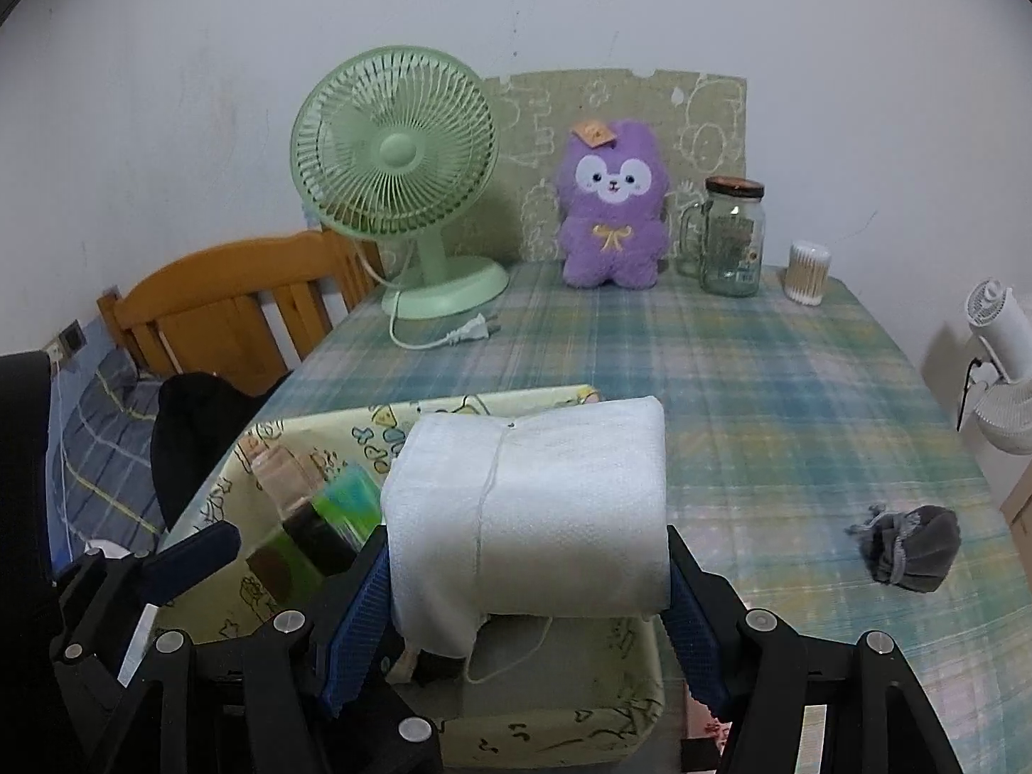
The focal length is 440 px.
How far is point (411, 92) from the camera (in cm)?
32.4
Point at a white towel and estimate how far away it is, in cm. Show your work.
Location: (541, 514)
Edge pixels: (389, 540), (665, 518)
Apparent size = √((665 - 389)² + (540 - 518)²) = 277 px
Real size ≈ 6.8 cm
Distance from the camera = focal length · real size / apparent size = 440 · 6.8 / 277 = 10.8 cm
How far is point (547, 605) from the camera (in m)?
0.099
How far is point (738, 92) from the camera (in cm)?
40.0
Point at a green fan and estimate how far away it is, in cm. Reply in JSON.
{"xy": [395, 138], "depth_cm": 33.9}
